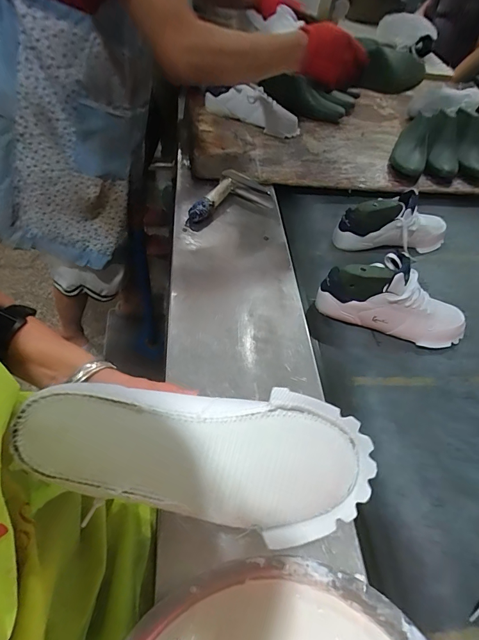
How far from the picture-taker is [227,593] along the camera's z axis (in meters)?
0.341

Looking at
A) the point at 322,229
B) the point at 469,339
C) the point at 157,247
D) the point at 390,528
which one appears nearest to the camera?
the point at 390,528

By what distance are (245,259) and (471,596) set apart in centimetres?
63.0

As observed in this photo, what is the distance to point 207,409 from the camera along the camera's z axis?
0.307 m

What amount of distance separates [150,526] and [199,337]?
289 millimetres

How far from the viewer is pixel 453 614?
0.435 metres

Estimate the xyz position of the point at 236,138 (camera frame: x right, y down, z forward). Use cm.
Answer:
(-0.8, -51.1, 102.3)

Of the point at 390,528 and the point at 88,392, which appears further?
the point at 390,528

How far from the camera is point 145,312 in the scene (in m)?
1.443

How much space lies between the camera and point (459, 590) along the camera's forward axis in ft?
1.473

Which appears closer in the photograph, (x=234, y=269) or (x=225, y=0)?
(x=234, y=269)

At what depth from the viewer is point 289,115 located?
1.072 m

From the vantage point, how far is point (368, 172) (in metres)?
1.001

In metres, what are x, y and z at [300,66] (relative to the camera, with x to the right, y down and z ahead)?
(0.125, -0.523, 0.751)

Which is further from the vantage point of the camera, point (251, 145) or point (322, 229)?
point (251, 145)

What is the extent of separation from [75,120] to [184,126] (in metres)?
0.408

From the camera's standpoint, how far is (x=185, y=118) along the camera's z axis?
3.494ft

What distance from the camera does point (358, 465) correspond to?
327mm

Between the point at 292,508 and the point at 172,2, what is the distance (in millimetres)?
694

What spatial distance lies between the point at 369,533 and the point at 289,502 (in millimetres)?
246

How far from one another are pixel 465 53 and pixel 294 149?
1.348m

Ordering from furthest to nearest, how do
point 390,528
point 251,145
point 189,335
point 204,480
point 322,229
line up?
point 251,145, point 322,229, point 189,335, point 390,528, point 204,480

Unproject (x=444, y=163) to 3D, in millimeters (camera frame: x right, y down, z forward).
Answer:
(556, -422, 985)
